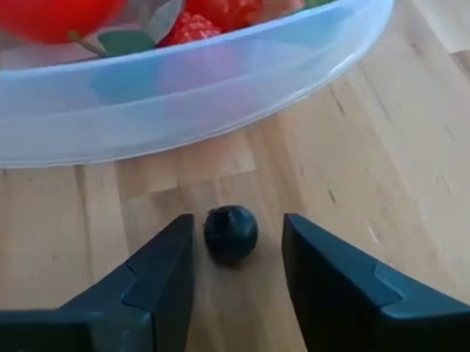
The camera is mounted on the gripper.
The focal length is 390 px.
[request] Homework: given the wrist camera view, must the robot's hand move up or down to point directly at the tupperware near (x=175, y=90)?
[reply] up
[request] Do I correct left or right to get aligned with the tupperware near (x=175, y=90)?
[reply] left
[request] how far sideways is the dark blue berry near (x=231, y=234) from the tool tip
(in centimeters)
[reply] 0.3 to the left
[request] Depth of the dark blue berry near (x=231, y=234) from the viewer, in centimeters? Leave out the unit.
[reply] 10.6
